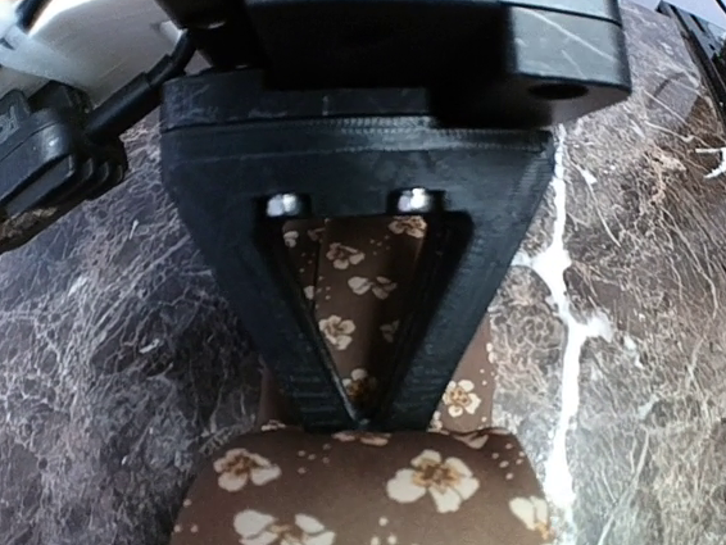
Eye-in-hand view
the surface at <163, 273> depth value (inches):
5.3
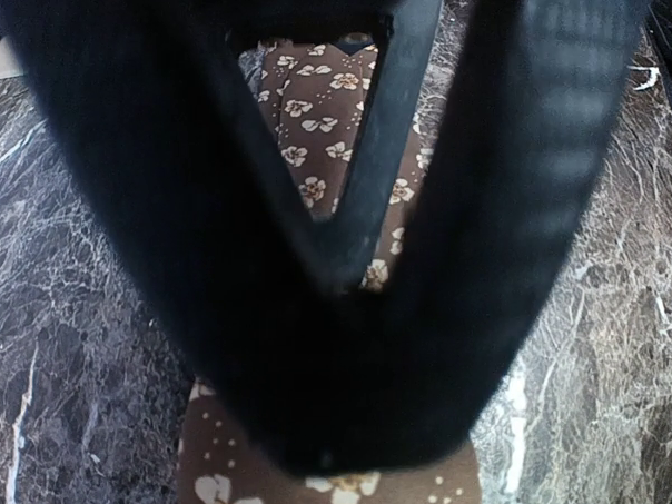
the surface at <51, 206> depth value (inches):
5.3
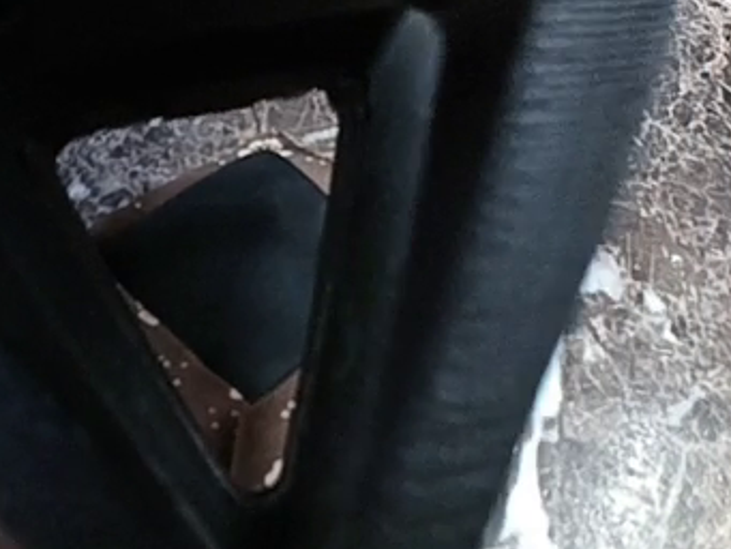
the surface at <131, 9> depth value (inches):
1.6
